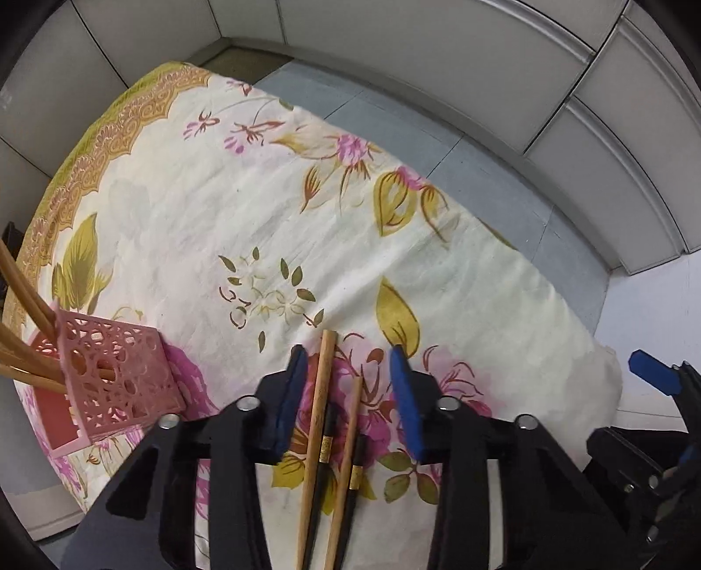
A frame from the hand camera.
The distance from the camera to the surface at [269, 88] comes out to 615 mm.
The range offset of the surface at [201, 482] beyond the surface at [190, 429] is 79 mm.
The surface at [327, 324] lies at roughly 168 mm from the camera.
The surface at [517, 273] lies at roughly 170 mm from the camera.
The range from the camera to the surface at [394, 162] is 192 mm.
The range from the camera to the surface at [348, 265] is 175 mm.
